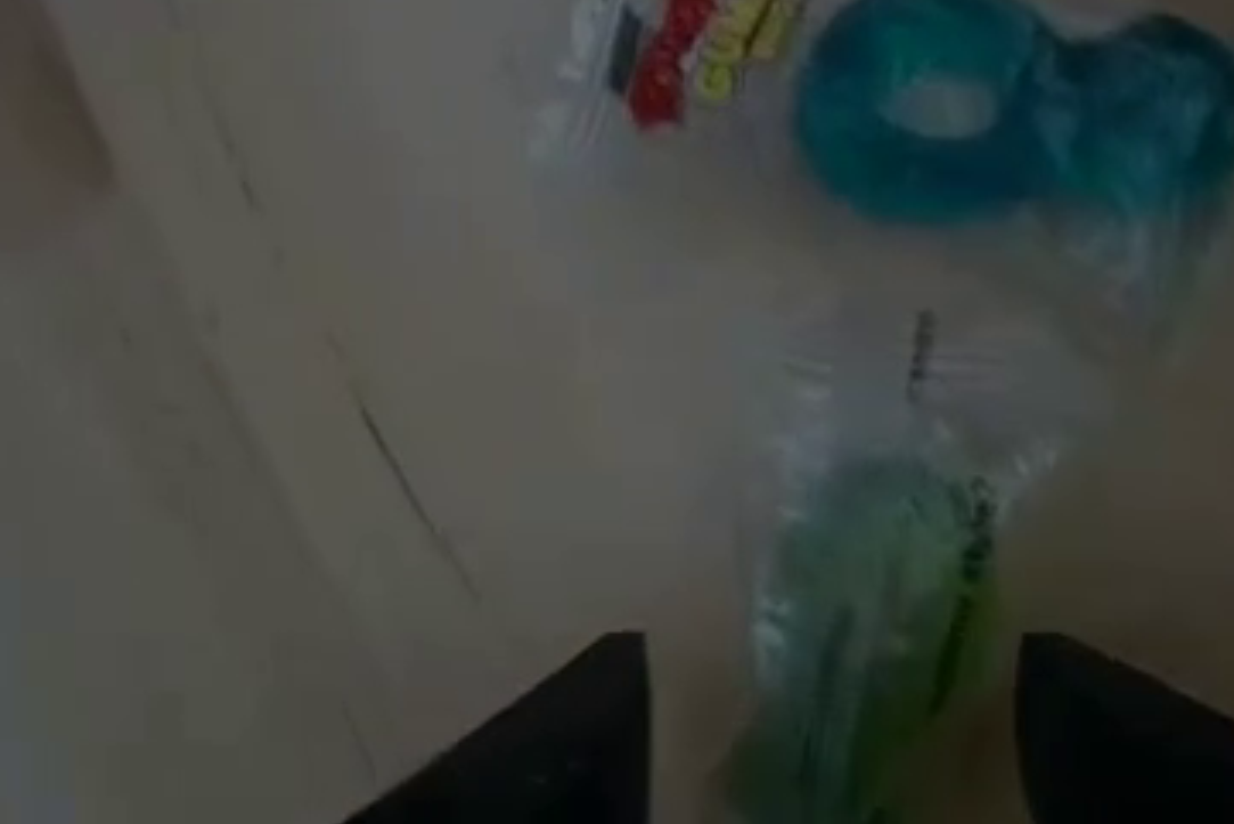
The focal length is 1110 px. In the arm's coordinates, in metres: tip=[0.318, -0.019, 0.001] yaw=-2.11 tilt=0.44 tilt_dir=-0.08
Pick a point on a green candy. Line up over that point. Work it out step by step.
Green candy: pixel (863, 671)
Going straight down, the gripper lands at: (856, 666)
Error right in the picture: about 0.001 m
Error up in the picture: about -0.001 m
Picture right, in the arm's axes = (cos(yaw), sin(yaw)) = (cos(-2.11), sin(-2.11)) = (-0.513, -0.858)
Picture up, in the arm's axes = (-sin(yaw), cos(yaw)) = (0.858, -0.513)
Move = error right * picture right + error up * picture up = 0.001 * (-0.513, -0.858) + (-0.001) * (0.858, -0.513) = (-0.001, 0.000) m
Goal = tip + move = (0.318, -0.019) + (-0.001, 0.000) = (0.317, -0.019) m
Length of the move = sqrt((-0.001)^2 + 0.000^2) = 0.001 m
Already lined up (within 0.02 m)? 0.001 < 0.02, so yes
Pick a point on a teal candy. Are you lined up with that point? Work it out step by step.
Teal candy: pixel (1006, 107)
Going straight down, the gripper lands at: (856, 666)
Error right in the picture: about 0.016 m
Error up in the picture: about 0.057 m
Picture right, in the arm's axes = (cos(yaw), sin(yaw)) = (cos(-2.11), sin(-2.11)) = (-0.513, -0.858)
Picture up, in the arm's axes = (-sin(yaw), cos(yaw)) = (0.858, -0.513)
Move = error right * picture right + error up * picture up = 0.016 * (-0.513, -0.858) + 0.057 * (0.858, -0.513) = (0.041, -0.043) m
Goal = tip + move = (0.318, -0.019) + (0.041, -0.043) = (0.359, -0.062) m
Length of the move = sqrt(0.041^2 + (-0.043)^2) = 0.059 m
Lined up (within 0.02 m)? 0.059 >= 0.02, so no
